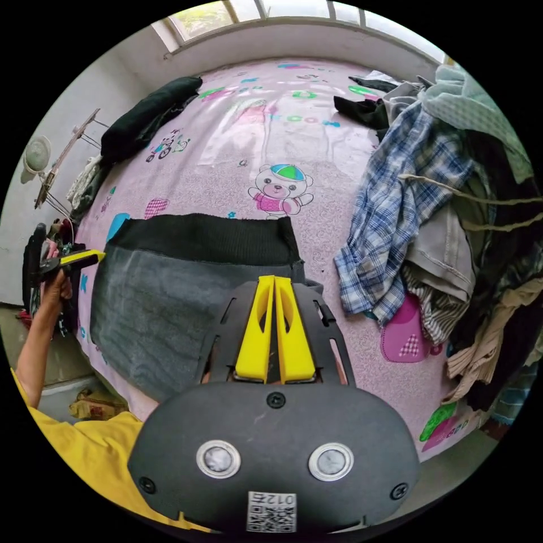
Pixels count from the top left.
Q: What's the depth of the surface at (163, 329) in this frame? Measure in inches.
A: 9.8 in.
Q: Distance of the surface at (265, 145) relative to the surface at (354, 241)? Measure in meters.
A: 0.331 m.
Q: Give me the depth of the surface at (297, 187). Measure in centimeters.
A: 29.8 cm.
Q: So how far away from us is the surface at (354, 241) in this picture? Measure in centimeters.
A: 24.8 cm.
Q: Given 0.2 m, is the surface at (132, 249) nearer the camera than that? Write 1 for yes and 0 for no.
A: 0
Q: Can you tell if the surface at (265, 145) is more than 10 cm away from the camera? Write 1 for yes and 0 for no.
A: 1
